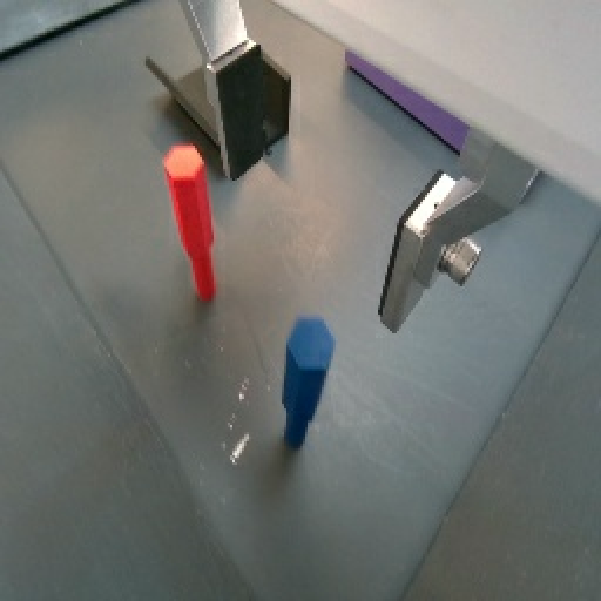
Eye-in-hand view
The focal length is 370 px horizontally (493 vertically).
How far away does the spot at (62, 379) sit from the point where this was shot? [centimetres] The camera is 22.0 cm from the spot at (62, 379).
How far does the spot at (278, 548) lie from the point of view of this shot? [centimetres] Estimated at 22.4 cm.
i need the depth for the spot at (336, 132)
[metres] It's 0.389 m away.
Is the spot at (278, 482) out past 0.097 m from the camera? Yep.
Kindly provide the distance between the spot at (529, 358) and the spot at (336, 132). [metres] Somewhere around 0.242 m.
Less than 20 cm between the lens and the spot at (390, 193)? Nope.
